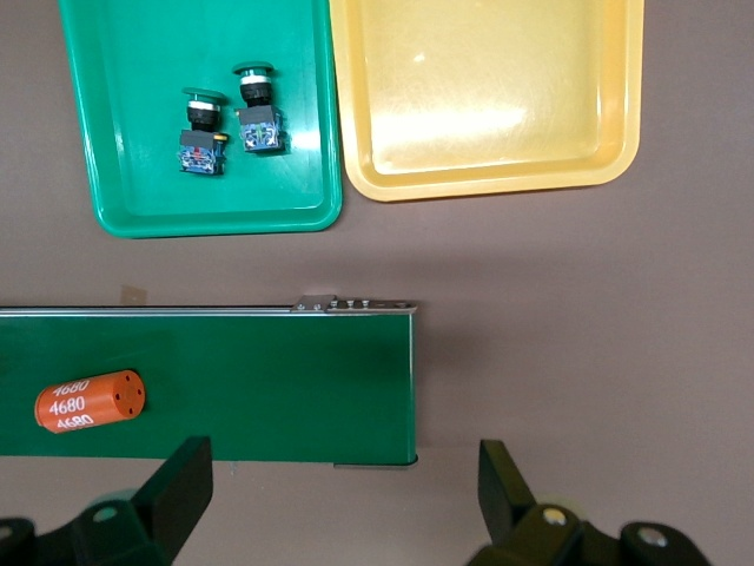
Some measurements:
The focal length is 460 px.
Would a person facing the camera need to reach to their right to get the orange cylinder at 111,397?
Answer: yes
If someone wants the gripper to back off from the orange cylinder at 111,397, which way, left or right, should they move it in the camera's view?
Answer: right
